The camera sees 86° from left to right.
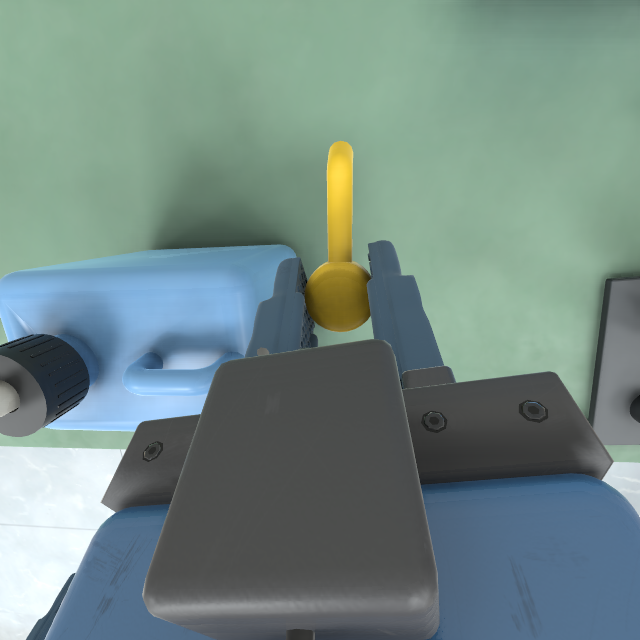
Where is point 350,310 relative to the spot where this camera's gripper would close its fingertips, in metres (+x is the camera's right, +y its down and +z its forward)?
(0.004, 0.016, -0.017)

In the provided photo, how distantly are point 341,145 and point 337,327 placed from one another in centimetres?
7.2

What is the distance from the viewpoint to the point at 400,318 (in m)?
0.104

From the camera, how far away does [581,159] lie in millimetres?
300

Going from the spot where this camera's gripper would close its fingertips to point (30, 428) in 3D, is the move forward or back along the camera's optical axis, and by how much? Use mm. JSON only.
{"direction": "forward", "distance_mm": 22}

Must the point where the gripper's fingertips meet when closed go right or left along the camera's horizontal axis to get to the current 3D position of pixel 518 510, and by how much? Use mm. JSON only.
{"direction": "right", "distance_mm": 21}

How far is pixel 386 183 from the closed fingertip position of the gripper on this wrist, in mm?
206

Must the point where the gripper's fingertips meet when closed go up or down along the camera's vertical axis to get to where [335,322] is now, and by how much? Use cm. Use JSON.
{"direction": "down", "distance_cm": 2.1}

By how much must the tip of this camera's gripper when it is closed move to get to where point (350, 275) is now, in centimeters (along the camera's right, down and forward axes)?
(0.3, 0.3, -2.1)

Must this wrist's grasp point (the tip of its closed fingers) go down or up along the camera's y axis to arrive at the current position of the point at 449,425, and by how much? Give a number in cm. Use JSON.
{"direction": "down", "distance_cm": 4.0}

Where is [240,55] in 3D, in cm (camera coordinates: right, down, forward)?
(-7.1, -23.7, 30.6)

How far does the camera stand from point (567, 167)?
0.993ft

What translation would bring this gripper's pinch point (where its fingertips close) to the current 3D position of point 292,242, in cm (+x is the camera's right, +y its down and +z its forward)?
(-3.7, -5.9, 19.2)

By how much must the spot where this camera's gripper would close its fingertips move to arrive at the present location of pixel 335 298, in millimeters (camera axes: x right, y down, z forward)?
(-3, 11, -18)

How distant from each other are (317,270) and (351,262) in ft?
0.047

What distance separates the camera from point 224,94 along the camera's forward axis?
317 millimetres

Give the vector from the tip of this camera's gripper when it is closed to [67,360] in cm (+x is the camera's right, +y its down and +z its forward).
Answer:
(-14.8, 4.3, 3.2)

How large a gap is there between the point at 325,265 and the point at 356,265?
0.012m

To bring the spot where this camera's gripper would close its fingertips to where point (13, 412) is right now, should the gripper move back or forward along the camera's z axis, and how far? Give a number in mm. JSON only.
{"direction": "forward", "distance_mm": 20}

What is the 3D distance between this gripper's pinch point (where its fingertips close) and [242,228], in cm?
22.6
